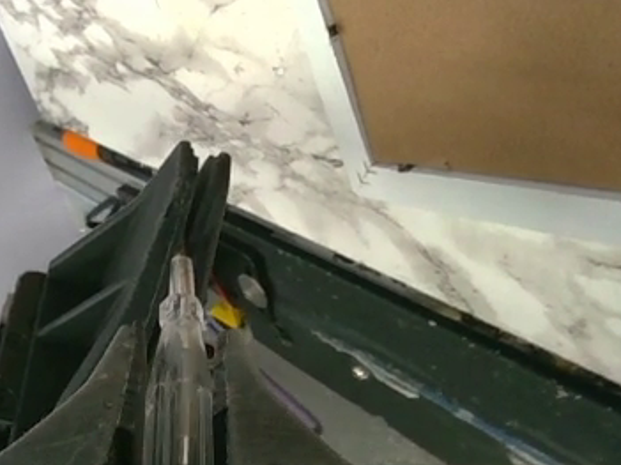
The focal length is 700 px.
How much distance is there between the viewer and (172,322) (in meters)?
0.138

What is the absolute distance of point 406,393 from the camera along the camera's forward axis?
0.436 meters

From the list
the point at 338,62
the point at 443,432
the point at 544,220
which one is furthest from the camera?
the point at 443,432

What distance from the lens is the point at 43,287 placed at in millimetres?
211

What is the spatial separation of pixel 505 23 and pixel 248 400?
0.546 feet

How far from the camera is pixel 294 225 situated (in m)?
0.431

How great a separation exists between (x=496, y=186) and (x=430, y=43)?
0.056 metres

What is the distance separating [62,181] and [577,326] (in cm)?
60.6

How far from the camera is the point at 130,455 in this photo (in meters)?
0.081

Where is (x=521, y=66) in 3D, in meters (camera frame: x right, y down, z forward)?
(0.065, -0.052, 0.227)

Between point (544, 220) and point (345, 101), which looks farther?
point (345, 101)

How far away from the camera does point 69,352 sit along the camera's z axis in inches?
7.82

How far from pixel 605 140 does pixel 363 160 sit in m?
0.105

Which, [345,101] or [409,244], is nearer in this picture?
[345,101]

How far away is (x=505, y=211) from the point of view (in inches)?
10.33

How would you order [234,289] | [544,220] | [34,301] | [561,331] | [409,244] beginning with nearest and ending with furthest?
[34,301], [544,220], [561,331], [409,244], [234,289]

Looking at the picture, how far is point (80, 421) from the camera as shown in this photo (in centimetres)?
8.8

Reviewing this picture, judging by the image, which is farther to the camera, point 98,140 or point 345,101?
point 98,140

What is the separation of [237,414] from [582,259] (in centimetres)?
22.0

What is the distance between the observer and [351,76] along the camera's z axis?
0.284m

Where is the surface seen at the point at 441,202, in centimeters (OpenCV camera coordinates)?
(5.1, -1.2, 28.4)

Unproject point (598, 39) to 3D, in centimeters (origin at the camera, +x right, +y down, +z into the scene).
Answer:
(7.9, -5.3, 20.4)
